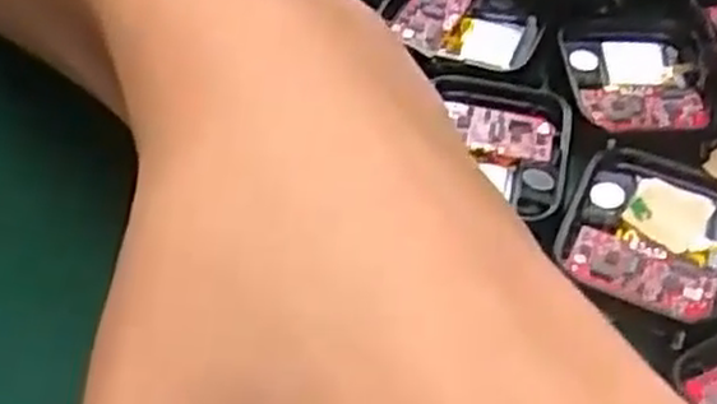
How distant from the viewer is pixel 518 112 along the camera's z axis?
230 mm

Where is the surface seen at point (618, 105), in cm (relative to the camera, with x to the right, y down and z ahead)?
(6.4, -2.4, 23.4)

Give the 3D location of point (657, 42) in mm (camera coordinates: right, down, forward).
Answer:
(78, -42, 249)

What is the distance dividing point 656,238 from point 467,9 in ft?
0.285

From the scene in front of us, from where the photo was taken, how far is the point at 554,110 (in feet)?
0.746

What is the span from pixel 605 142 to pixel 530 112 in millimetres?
20

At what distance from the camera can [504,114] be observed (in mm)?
231

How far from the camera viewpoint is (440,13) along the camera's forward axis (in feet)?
0.843

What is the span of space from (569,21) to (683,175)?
0.056 meters

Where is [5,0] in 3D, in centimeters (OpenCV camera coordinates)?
(-7.9, -4.5, 21.7)

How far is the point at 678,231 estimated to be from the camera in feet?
0.675

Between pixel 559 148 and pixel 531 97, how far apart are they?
0.048 feet

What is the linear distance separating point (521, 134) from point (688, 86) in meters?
0.046

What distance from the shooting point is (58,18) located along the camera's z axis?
19.2 centimetres

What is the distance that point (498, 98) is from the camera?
23.3cm

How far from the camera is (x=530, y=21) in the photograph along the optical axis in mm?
254

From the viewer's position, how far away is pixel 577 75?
24.1cm
